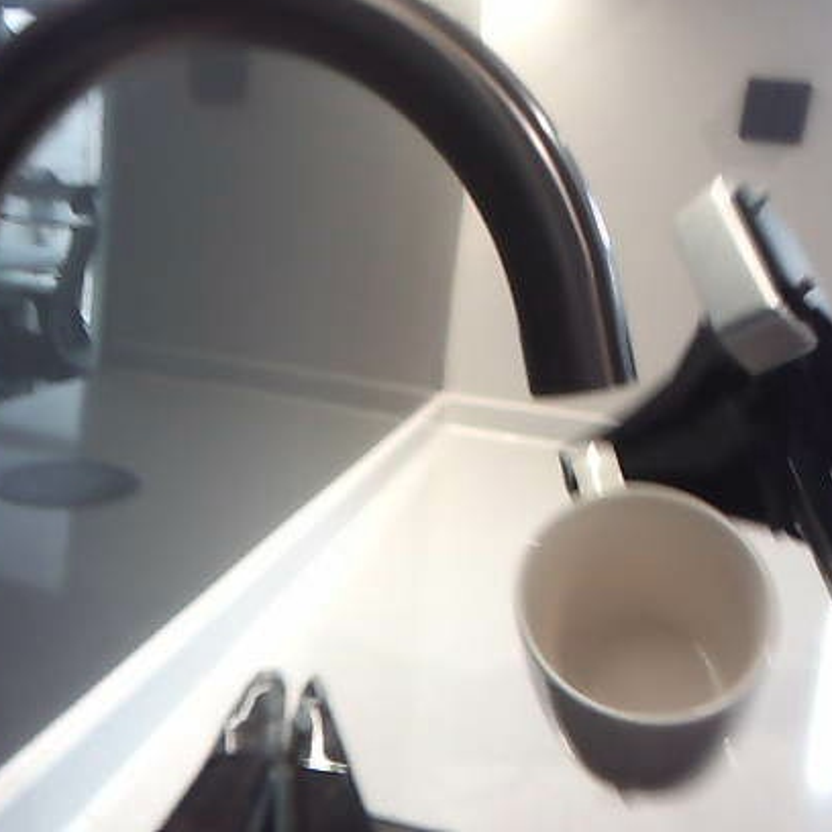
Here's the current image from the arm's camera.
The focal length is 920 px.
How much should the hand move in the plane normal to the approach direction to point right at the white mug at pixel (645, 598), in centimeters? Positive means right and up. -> (10.7, -17.3)
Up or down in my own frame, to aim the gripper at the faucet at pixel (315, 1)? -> up
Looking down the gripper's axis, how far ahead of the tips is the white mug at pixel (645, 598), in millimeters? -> 195
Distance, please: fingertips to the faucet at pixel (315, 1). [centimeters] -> 15.9
